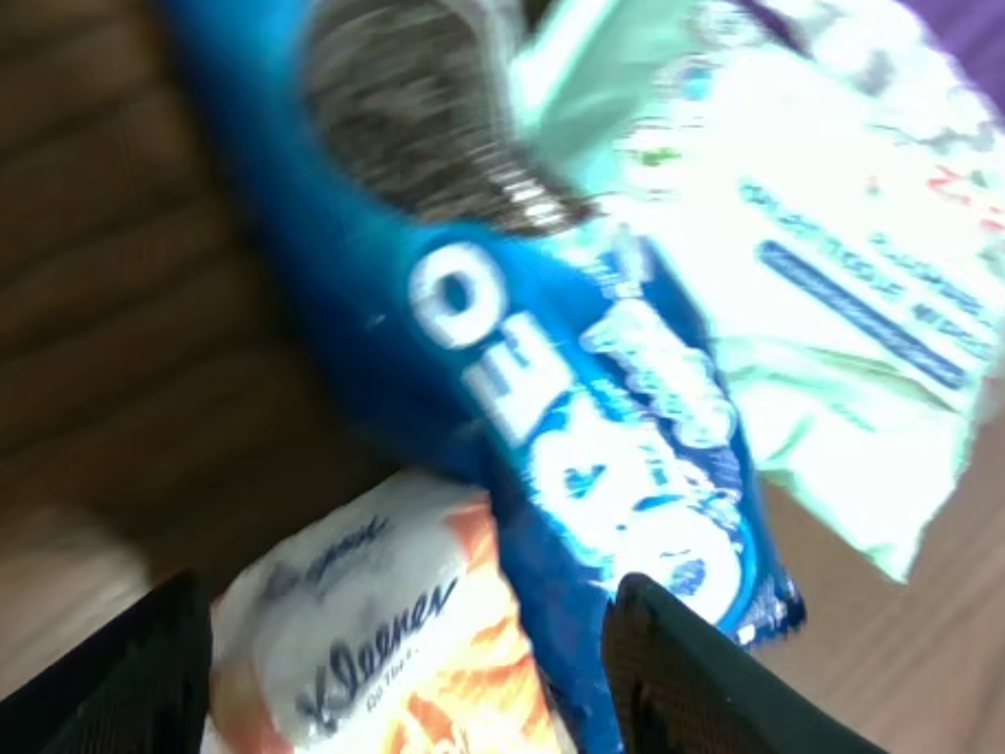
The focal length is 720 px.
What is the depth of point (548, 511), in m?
0.113
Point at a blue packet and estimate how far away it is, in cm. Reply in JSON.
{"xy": [500, 317], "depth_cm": 10.6}
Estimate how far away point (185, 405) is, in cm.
11.9
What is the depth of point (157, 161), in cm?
11.5
